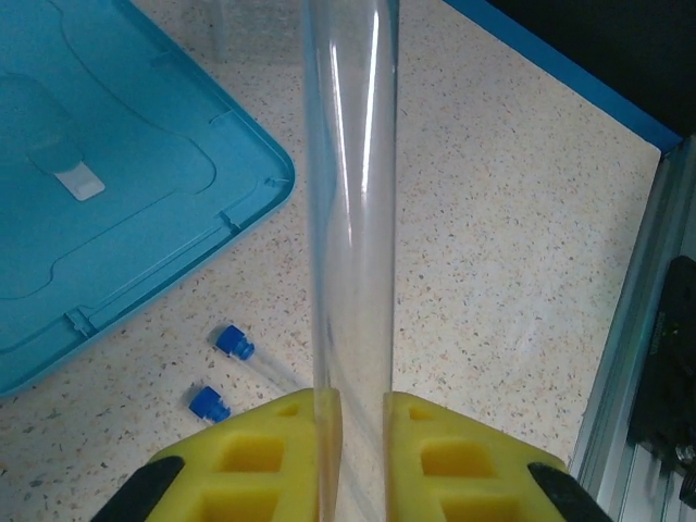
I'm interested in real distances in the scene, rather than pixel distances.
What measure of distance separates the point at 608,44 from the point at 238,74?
440 millimetres

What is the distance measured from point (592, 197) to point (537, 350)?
189 mm

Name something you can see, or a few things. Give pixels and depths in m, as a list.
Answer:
- blue cap [234,342]: 0.251 m

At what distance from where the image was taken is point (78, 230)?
0.261m

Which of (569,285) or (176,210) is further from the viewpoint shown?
(569,285)

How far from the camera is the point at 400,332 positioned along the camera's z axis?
294 mm

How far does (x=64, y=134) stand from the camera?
0.286 metres

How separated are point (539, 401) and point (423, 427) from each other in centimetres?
26.7

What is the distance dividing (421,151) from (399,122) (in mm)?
36

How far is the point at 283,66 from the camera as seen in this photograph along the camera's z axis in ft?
1.242

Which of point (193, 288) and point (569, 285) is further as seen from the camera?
point (569, 285)

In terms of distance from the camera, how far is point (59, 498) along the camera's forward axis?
0.674ft

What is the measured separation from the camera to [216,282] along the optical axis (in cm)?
27.5

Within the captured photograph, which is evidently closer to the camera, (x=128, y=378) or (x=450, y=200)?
(x=128, y=378)

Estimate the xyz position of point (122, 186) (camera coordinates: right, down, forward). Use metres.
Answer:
(-0.151, -0.049, 0.281)

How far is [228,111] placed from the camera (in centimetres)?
33.0

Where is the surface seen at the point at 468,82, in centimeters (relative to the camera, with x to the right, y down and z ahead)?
(12.6, -18.7, 44.2)

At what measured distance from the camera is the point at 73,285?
0.803 ft
